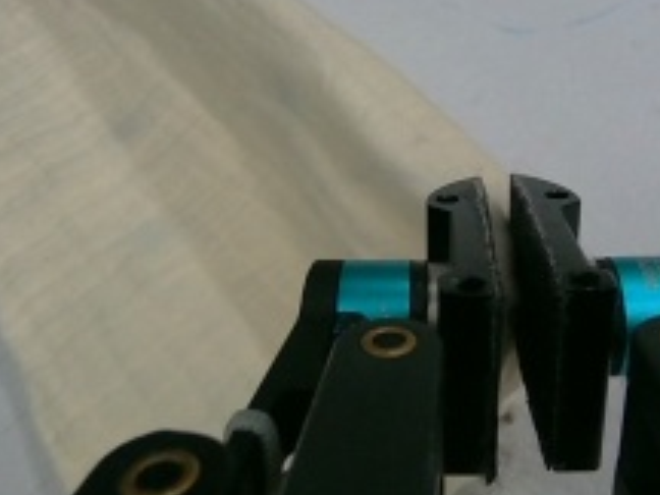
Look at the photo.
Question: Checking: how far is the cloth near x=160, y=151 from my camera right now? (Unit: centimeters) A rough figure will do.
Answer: 21 centimeters

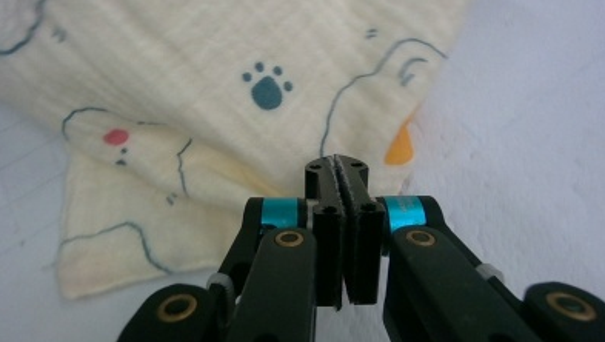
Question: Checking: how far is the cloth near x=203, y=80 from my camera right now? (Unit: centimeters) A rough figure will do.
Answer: 15 centimeters

